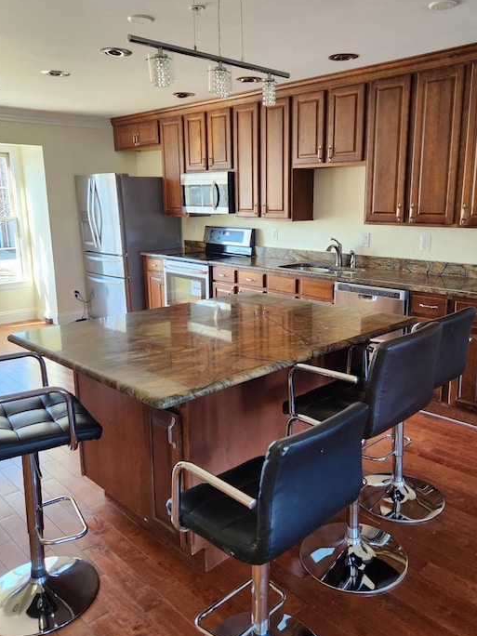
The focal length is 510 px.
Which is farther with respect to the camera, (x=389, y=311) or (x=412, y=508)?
(x=389, y=311)

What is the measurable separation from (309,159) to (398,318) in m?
2.14

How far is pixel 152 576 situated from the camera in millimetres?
2088

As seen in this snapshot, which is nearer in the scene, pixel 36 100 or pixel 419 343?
pixel 419 343

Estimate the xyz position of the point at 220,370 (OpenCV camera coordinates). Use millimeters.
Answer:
(-57, 171, 1696)

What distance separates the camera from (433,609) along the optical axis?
1901mm

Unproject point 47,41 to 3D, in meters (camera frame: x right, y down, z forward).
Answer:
(-1.11, -1.61, 2.97)

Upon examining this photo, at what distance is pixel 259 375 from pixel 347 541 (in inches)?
37.2

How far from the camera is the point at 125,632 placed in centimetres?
182

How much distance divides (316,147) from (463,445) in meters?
2.46

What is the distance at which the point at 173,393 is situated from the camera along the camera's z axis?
59.1 inches

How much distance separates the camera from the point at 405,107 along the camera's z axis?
3.45m

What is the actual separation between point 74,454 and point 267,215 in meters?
2.60

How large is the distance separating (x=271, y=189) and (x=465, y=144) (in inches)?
68.4

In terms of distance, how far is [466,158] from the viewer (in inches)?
127

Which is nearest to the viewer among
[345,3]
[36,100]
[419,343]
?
[419,343]

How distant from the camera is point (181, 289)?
527 centimetres

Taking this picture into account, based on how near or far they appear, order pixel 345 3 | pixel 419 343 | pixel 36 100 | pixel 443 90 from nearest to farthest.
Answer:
1. pixel 419 343
2. pixel 345 3
3. pixel 443 90
4. pixel 36 100

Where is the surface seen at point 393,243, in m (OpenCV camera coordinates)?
(1.25, -0.60, 4.08)

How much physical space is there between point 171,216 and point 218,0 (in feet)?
11.9

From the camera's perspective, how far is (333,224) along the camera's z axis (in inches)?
177

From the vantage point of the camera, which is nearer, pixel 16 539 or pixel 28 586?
pixel 28 586

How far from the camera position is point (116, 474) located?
91.3 inches
